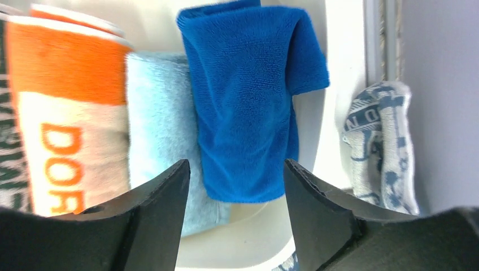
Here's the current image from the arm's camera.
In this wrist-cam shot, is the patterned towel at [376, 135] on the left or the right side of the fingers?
right
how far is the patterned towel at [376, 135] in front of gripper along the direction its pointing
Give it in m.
about 0.063 m
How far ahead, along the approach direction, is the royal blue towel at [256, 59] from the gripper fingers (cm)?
about 6.7 cm
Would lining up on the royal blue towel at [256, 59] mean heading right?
yes
